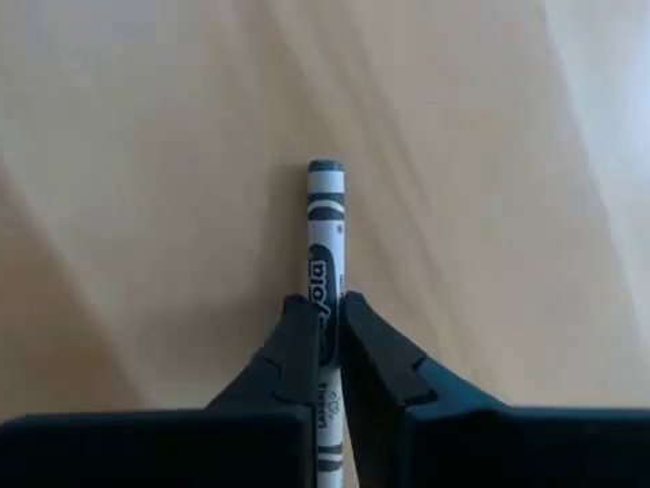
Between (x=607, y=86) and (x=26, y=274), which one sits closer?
(x=26, y=274)

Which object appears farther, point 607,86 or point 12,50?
point 607,86

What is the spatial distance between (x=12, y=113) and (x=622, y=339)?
174 millimetres

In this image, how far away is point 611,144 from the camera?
12.5cm

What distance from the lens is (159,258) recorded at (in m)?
0.10

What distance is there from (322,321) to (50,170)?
0.07 m

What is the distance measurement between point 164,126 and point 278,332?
0.05 m

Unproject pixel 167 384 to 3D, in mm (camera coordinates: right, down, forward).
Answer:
(-40, 36, 109)

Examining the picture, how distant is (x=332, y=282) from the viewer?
10.3cm

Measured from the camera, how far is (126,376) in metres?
0.11

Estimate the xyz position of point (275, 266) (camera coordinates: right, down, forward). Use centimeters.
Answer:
(-1.3, 0.6, 11.0)

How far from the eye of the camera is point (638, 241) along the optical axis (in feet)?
0.43

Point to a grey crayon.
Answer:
(324, 251)

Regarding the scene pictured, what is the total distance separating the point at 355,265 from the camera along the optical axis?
0.12 m

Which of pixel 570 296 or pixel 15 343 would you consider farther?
pixel 570 296

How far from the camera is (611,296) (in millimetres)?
133

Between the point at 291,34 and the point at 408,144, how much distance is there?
39 mm

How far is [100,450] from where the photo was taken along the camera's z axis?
0.03 meters
